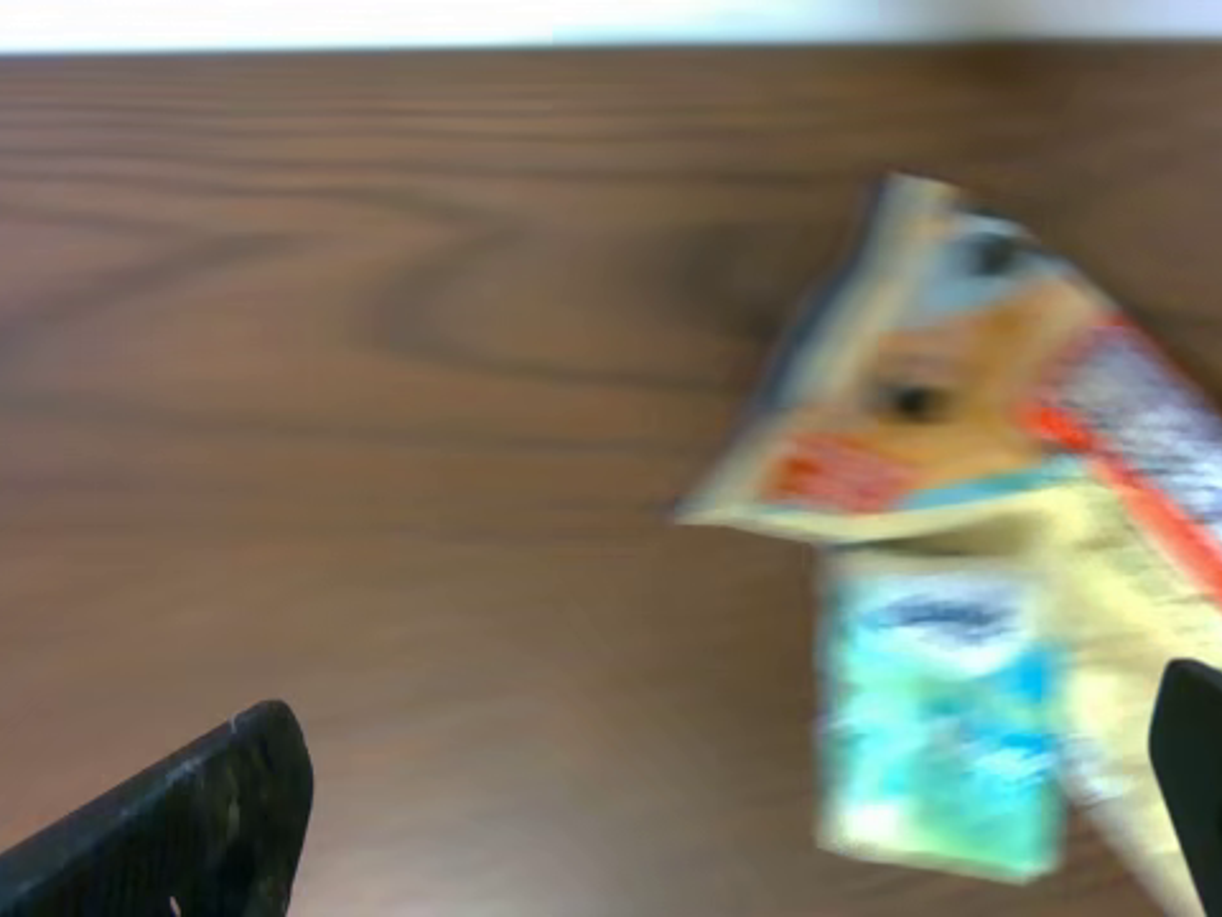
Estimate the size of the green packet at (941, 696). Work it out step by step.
Actual span ≈ 8.7 cm
Edges: (941, 556), (941, 867)
Apparent span = 867 - 556 = 311 px
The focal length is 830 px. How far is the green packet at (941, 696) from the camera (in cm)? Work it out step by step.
Depth = focal length · actual span / apparent span = 830 · 8.7 / 311 = 23.2 cm
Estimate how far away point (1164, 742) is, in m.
0.087
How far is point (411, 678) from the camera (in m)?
0.239
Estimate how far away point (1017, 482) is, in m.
0.243
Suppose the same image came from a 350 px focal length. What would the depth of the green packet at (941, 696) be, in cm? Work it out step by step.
Depth = focal length · actual span / apparent span = 350 · 8.7 / 311 = 9.8 cm
